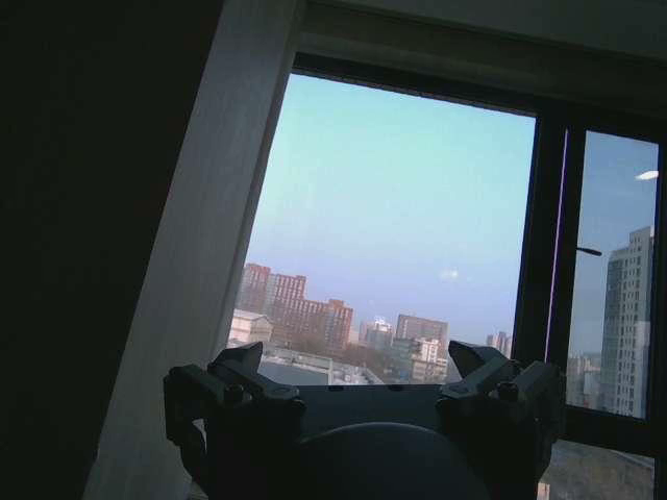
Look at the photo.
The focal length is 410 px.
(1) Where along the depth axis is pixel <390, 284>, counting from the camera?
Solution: Around 45.5 inches
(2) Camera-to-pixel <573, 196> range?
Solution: Around 45.0 inches
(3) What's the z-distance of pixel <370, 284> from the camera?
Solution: Around 45.6 inches
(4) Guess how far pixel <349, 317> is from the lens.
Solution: Around 45.0 inches
